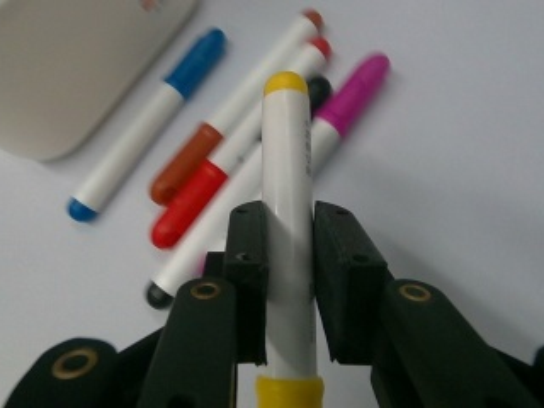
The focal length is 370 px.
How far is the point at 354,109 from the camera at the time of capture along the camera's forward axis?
0.178 metres

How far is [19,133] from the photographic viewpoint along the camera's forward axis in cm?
18.6

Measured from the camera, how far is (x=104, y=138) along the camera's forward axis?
22.1 centimetres

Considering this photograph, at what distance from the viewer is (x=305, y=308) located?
0.089 metres

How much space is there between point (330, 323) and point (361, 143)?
0.121 metres

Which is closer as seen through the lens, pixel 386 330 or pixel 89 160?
pixel 386 330

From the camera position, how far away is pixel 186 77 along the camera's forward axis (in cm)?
20.9

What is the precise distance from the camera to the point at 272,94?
11.4cm

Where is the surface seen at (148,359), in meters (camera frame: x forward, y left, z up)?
(0.062, 0.021, -0.027)

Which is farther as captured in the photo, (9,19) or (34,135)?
(34,135)

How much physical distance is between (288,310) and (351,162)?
0.108m

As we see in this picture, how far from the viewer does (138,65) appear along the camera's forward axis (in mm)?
220

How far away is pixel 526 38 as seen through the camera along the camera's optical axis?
0.184m

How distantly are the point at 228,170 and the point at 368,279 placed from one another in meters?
0.119

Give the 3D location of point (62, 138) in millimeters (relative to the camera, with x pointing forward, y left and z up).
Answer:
(204, 120, 38)

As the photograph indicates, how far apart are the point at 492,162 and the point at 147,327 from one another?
172 mm

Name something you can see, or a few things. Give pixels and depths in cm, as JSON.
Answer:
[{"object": "counter", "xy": [487, 153], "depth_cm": 16.7}, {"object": "yellow marker", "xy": [286, 153], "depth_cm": 10.2}]

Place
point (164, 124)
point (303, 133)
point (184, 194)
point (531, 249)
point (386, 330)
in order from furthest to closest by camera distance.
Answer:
point (164, 124)
point (184, 194)
point (531, 249)
point (303, 133)
point (386, 330)
